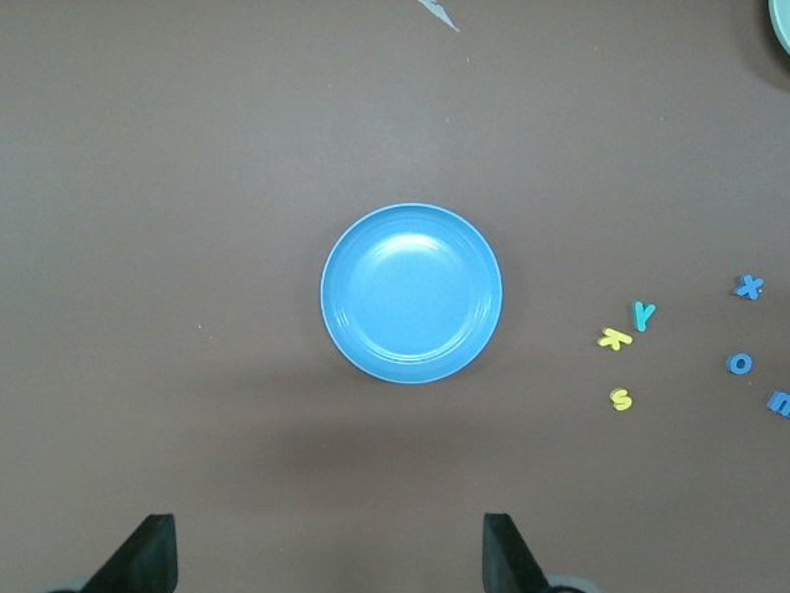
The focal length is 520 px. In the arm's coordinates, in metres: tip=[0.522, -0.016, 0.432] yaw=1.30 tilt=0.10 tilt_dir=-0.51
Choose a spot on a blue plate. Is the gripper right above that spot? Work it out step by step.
Blue plate: pixel (411, 285)
Going straight down, the gripper lands at: (364, 312)
Offset right in the picture ≈ 0.053 m
Offset up in the picture ≈ 0.029 m
Picture right, in the arm's axes = (cos(yaw), sin(yaw)) = (cos(1.30), sin(1.30)) = (0.267, 0.964)
Picture up, in the arm's axes = (-sin(yaw), cos(yaw)) = (-0.964, 0.267)
Move = offset right · picture right + offset up · picture up = 0.053 · (0.267, 0.964) + 0.029 · (-0.964, 0.267) = (-0.014, 0.059) m
New position = tip + move = (0.522, -0.016) + (-0.014, 0.059) = (0.508, 0.043) m
Length of the move = √((-0.014)² + 0.059²) = 0.061 m
Lined up (within 0.02 m)? 0.061 ≥ 0.02, so no
